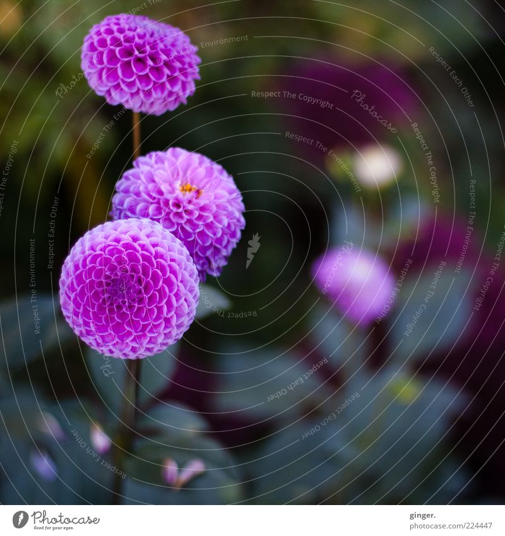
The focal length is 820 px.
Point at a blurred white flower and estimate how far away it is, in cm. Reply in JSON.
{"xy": [377, 165], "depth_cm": 44.9}
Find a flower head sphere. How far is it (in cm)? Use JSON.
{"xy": [129, 288], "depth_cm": 32.1}
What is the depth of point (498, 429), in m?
0.424
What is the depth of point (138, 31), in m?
0.339
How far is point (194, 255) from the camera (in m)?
0.323
